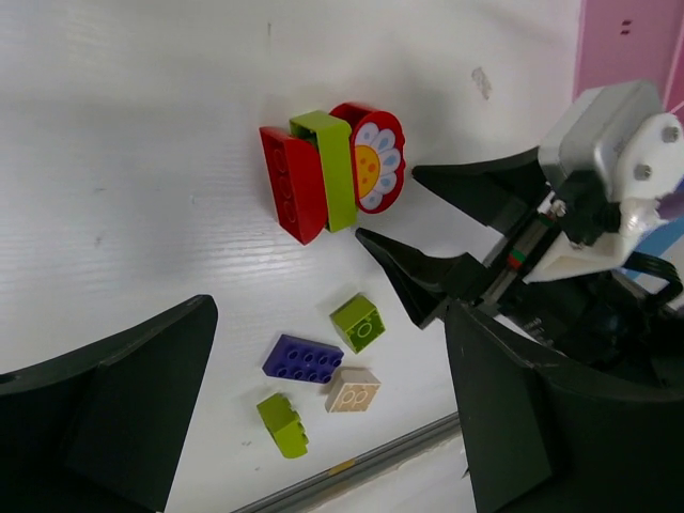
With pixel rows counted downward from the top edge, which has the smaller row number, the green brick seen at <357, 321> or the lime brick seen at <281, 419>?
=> the green brick
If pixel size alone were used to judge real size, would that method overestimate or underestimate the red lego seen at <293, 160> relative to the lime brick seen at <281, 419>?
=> overestimate
